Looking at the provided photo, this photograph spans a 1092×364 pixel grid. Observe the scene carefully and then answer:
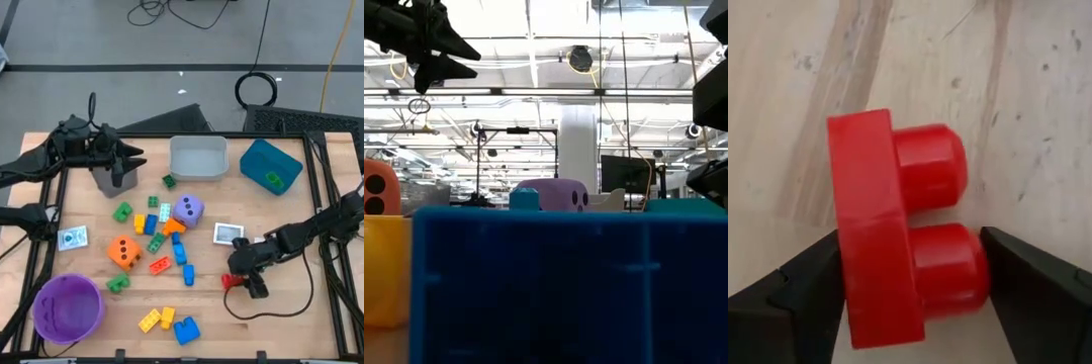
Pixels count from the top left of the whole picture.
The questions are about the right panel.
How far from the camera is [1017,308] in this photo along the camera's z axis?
0.274ft

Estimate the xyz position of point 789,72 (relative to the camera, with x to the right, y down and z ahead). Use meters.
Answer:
(-0.050, -0.046, 0.132)

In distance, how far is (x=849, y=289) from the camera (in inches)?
3.22

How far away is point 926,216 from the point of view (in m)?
0.115

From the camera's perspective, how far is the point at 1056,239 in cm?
10.9

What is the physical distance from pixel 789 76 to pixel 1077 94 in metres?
0.110

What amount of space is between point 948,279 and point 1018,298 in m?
0.018

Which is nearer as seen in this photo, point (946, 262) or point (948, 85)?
point (946, 262)

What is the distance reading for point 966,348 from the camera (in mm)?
105

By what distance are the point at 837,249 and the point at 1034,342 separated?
0.052 m

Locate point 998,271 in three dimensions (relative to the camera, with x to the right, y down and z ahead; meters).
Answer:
(0.024, 0.025, 0.093)

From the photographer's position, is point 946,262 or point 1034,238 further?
point 1034,238

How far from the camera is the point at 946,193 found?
95 millimetres

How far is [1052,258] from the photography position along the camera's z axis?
8.2 centimetres

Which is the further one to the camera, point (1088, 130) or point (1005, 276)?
point (1088, 130)

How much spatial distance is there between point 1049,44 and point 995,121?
3.5 centimetres

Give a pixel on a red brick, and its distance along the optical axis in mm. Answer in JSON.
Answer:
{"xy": [897, 227], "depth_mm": 84}

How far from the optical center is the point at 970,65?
124 mm
